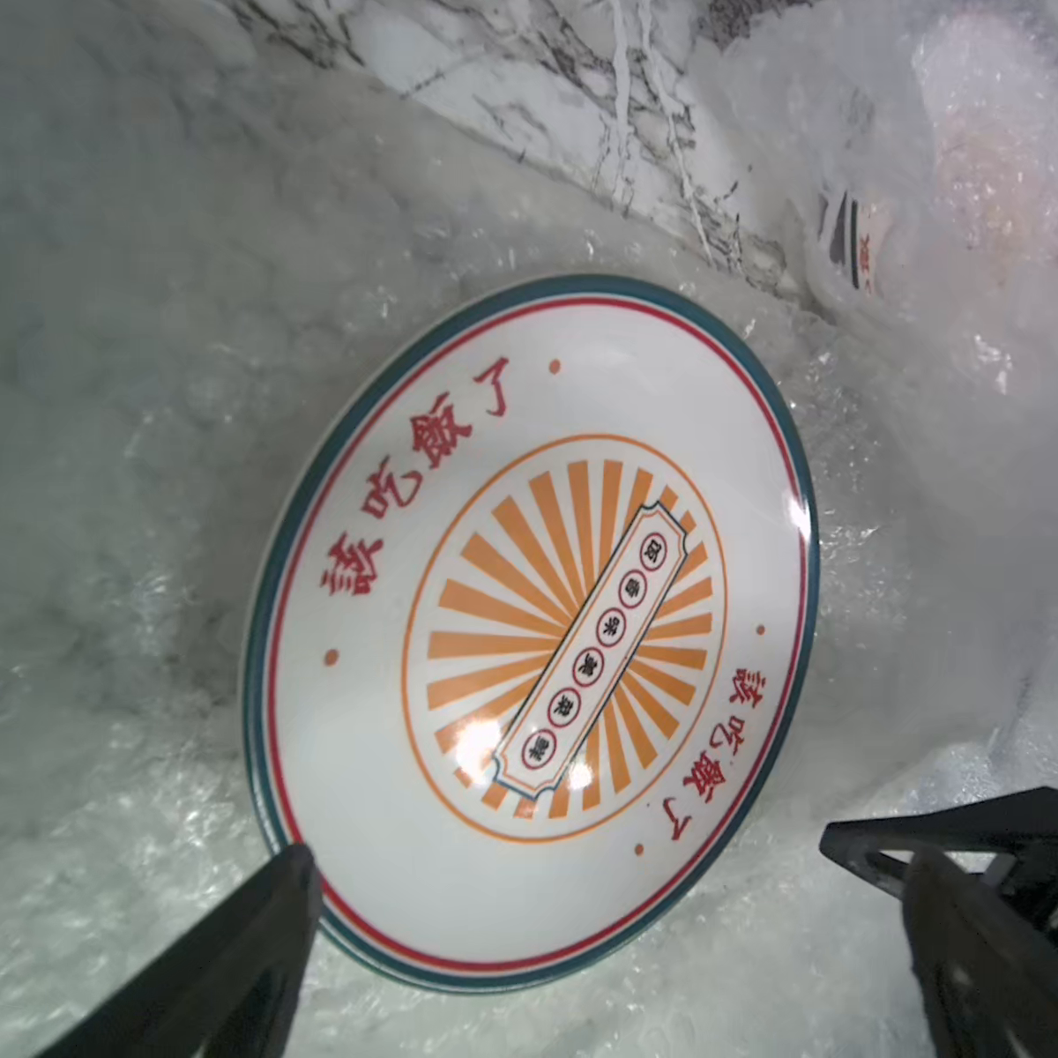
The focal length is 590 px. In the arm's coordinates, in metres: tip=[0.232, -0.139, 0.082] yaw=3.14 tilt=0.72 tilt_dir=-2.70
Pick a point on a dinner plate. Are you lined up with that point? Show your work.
Dinner plate: pixel (537, 600)
Spot straight below the gripper: (435, 719)
Gap right in the image ≈ 0.031 m
Gap up in the image ≈ 0.022 m
Image right, in the arm's axes = (cos(yaw), sin(yaw)) = (cos(3.14), sin(3.14)) = (-1.000, 0.002)
Image up, in the arm's axes = (-sin(yaw), cos(yaw)) = (-0.002, -1.000)
Move = gap right × image right + gap up × image up = 0.031 × (-1.000, 0.002) + 0.022 × (-0.002, -1.000) = (-0.031, -0.022) m
Goal = tip + move = (0.232, -0.139) + (-0.031, -0.022) = (0.201, -0.161) m
Distance to move = √((-0.031)² + (-0.022)²) = 0.038 m
Lined up (within 0.02 m)? 0.038 ≥ 0.02, so no
